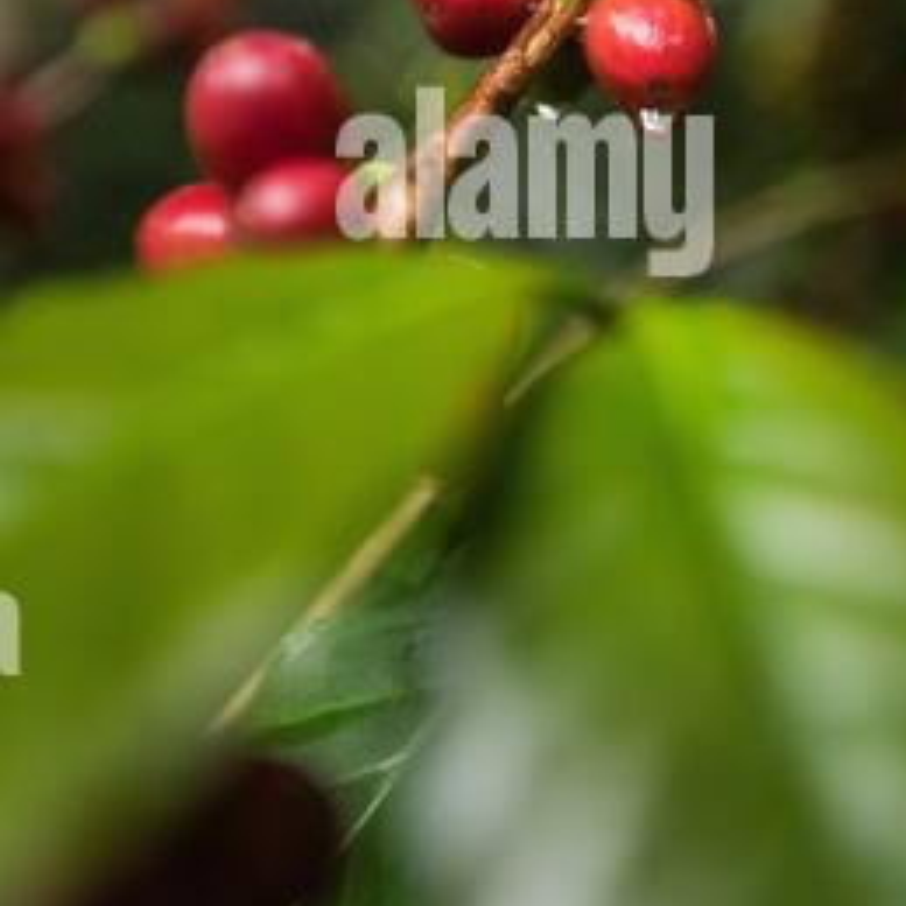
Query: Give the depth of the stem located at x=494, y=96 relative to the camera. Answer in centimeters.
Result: 25.3
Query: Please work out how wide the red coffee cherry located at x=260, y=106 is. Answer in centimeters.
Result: 1.5
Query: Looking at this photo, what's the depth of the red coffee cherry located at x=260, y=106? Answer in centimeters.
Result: 28.9
